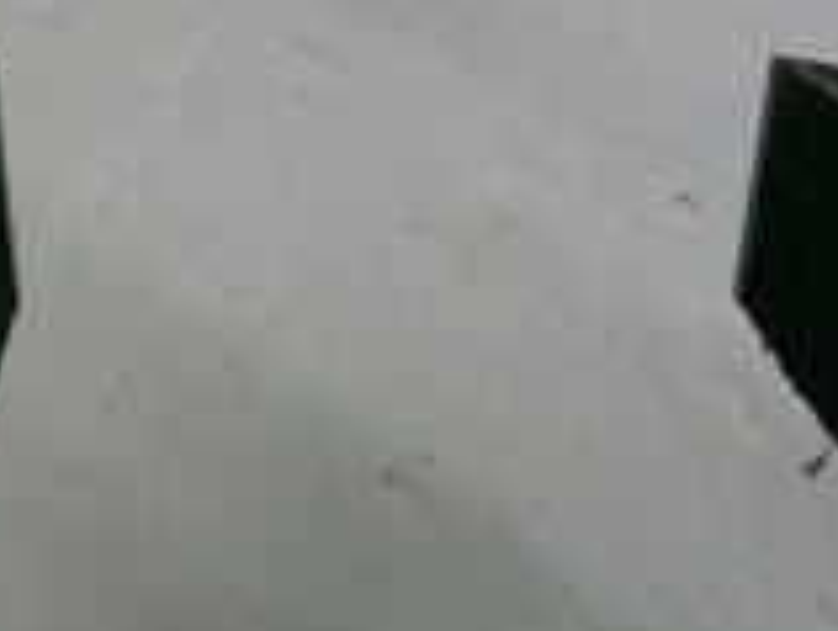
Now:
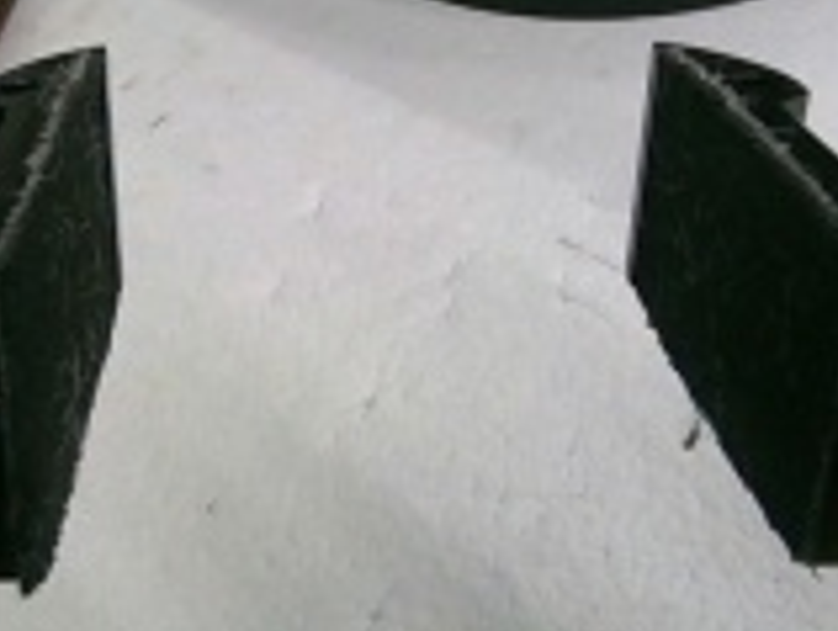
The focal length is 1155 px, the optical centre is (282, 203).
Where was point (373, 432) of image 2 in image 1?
[107, 230]
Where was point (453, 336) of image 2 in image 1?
[191, 137]
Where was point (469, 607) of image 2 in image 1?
[198, 395]
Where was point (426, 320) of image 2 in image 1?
[165, 121]
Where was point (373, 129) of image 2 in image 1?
out of view
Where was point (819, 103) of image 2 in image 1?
out of view
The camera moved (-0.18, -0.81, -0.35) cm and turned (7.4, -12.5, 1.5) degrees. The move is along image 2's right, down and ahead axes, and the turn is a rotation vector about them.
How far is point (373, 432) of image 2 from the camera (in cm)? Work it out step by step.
Match in image 1: (107, 230)
Lens distortion: small
Without the rotation = (107, 230) rotated by (-7.4, 12.5, -1.5) degrees = (363, 381)
Shift in y = 381 - 432 = -51 px
Pixels from centre = 381 - 203 = 178 px
Depth = (focal length * move down - pixels from centre * move ahead) / shift = (1155 * (-0.81) - 178 * (-0.35)) / (-51) = (-935.55 - (-62.3)) / (-51) = -873.25 / (-51) = 17.1 cm
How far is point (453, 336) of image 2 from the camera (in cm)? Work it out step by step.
Match in image 1: (191, 137)
Lens distortion: small
Without the rotation = (191, 137) rotated by (-7.4, 12.5, -1.5) degrees = (445, 286)
Shift in y = 286 - 336 = -50 px
Pixels from centre = 286 - 203 = 83 px
Depth = (focal length * move down - pixels from centre * move ahead) / shift = (1155 * (-0.81) - 83 * (-0.35)) / (-50) = (-935.55 - (-29.05)) / (-50) = -906.5 / (-50) = 18.1 cm
